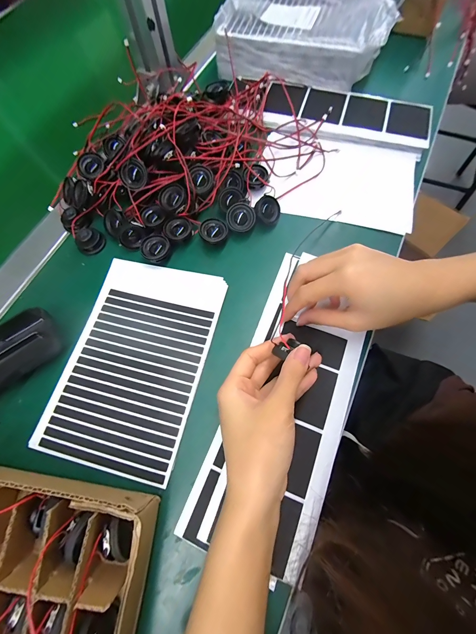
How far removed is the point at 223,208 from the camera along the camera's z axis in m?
0.303

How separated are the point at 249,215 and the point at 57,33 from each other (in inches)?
24.16

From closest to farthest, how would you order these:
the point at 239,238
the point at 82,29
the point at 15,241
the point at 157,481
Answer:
1. the point at 157,481
2. the point at 239,238
3. the point at 82,29
4. the point at 15,241

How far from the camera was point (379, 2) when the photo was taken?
0.320 m

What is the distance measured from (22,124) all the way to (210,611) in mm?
892

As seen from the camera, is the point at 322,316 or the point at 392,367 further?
the point at 392,367

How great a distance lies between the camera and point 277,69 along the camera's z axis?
366 mm

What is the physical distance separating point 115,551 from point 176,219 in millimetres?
286

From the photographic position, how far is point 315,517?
8.05 inches

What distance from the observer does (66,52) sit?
54.7 centimetres

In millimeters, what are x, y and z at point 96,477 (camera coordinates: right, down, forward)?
(-114, 130, 217)

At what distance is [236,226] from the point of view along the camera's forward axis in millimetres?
293

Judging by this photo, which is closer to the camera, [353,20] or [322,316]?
[322,316]

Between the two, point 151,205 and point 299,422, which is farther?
point 151,205

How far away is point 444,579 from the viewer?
0.196 m

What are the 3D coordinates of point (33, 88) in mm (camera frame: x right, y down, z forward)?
(-439, -491, 578)

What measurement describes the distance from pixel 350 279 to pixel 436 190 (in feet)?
4.031

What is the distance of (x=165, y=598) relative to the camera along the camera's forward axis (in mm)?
194

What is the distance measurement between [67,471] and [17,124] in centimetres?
76.8

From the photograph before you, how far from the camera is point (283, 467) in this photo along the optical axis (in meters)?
0.162

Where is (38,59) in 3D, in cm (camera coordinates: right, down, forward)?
(-40.5, -52.3, 54.6)

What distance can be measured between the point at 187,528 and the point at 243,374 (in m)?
0.126

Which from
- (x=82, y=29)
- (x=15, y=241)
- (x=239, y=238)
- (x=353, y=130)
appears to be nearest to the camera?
(x=239, y=238)
